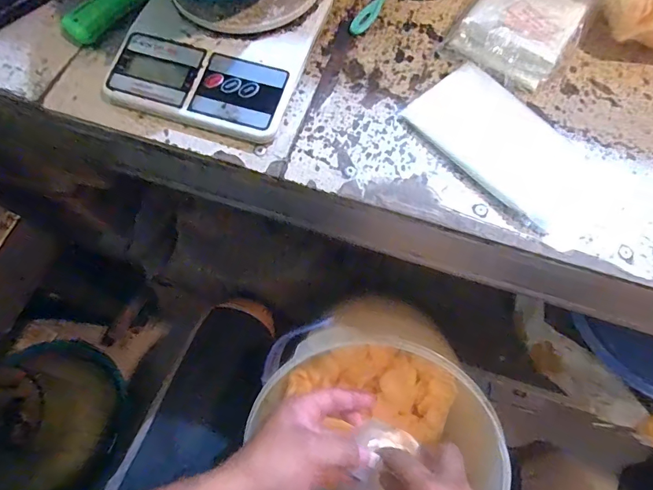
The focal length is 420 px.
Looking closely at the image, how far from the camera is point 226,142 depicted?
33.8 centimetres

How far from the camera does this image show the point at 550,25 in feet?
1.13

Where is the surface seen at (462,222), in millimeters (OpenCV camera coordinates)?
(101, -17, 312)

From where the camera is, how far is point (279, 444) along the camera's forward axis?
0.34 meters

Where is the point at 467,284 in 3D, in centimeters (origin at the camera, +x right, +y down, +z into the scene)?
(21.9, 6.0, 66.1)

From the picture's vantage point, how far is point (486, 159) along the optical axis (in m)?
0.33

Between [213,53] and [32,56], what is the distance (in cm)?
16.7

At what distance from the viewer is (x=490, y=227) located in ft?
1.02

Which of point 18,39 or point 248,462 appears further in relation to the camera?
point 18,39

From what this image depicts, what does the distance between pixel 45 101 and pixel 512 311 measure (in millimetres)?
633

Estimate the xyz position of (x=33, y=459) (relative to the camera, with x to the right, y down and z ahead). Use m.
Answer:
(-0.513, 0.374, 0.757)

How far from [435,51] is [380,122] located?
91mm

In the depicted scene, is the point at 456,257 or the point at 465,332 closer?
the point at 456,257

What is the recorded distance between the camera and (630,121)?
0.34 m

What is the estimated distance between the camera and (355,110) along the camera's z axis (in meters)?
0.35

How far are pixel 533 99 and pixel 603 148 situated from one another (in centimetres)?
6.7

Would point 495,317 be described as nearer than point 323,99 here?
No

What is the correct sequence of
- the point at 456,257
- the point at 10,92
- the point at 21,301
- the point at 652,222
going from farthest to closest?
1. the point at 21,301
2. the point at 456,257
3. the point at 10,92
4. the point at 652,222

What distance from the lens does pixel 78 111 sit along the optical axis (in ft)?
1.12

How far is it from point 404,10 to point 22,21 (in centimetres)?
35.2

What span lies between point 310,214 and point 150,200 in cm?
40.4

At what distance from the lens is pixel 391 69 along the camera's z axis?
0.36 meters

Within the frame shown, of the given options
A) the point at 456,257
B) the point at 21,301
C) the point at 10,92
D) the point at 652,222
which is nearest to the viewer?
the point at 652,222
